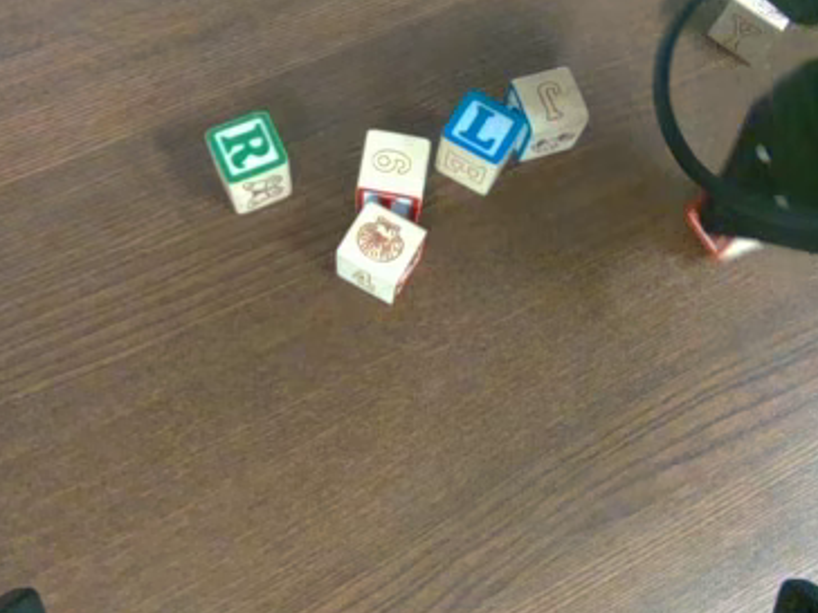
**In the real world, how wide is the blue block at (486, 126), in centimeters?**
3.2 cm wide.

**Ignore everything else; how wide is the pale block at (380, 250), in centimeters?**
About 3.2 cm.

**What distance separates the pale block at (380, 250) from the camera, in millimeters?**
It's 322 mm away.

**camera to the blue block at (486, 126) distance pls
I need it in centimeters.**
It's about 34.1 cm away.

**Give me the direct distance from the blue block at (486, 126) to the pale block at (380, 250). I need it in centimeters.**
roughly 8.0 cm

